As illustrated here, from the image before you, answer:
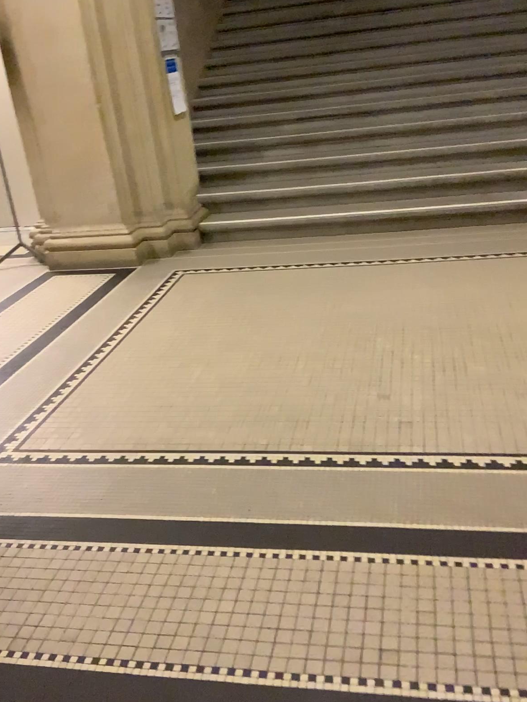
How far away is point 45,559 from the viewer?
221cm

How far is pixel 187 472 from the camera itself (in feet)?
8.46

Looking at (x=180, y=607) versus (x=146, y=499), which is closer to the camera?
(x=180, y=607)

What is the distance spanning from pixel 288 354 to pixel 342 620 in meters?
1.72

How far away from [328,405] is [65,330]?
1.84 metres

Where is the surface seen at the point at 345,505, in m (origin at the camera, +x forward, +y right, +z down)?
(2.29, 0.26, 0.50)

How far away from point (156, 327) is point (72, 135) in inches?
73.0

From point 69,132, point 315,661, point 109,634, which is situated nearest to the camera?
point 315,661

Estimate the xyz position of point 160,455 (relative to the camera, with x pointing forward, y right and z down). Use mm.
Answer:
(2704, -389, 395)

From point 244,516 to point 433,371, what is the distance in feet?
3.91

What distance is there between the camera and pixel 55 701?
173cm

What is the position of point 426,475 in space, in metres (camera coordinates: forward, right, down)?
(2.40, 0.55, 0.42)

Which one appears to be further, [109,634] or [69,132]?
[69,132]

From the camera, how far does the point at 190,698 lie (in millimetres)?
1682

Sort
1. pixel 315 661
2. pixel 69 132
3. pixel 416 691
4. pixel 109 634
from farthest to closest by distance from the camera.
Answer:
1. pixel 69 132
2. pixel 109 634
3. pixel 315 661
4. pixel 416 691

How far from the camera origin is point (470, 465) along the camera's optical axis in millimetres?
2424

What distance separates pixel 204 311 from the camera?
13.5ft

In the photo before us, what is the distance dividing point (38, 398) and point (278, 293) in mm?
1592

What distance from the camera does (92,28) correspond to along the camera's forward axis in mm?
4749

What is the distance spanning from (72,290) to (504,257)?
281 centimetres

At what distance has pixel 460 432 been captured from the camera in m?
2.61

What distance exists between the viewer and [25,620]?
198cm

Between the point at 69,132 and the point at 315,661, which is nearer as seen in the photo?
the point at 315,661
